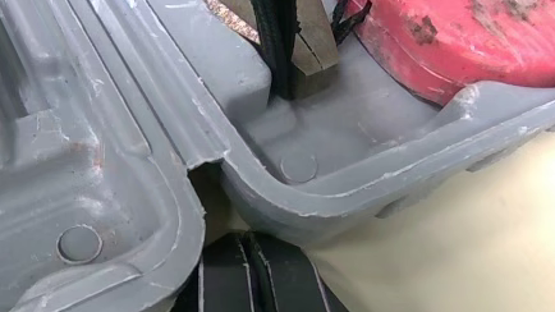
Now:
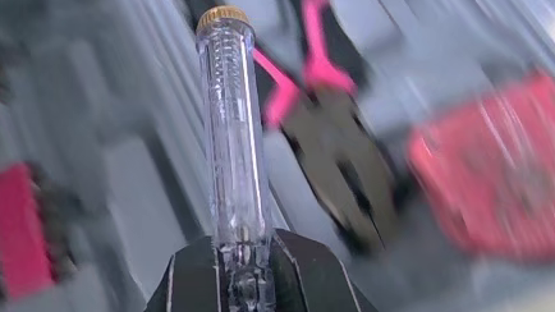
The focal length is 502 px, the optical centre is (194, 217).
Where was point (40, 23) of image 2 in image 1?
out of view
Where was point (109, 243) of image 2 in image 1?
out of view
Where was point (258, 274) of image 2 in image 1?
moved
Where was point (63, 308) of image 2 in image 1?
out of view
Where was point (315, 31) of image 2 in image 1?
out of view
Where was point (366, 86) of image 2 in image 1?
out of view
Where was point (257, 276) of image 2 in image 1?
moved
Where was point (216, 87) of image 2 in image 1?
out of view
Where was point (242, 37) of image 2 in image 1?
out of view
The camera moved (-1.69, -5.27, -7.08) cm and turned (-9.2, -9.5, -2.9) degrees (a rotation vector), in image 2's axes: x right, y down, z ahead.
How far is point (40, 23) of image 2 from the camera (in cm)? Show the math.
Match in image 1: out of view, so can't triangulate
Depth by eye ≈ 20.8 cm
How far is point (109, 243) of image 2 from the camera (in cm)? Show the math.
Match in image 1: out of view, so can't triangulate
Depth by eye ≈ 17.1 cm
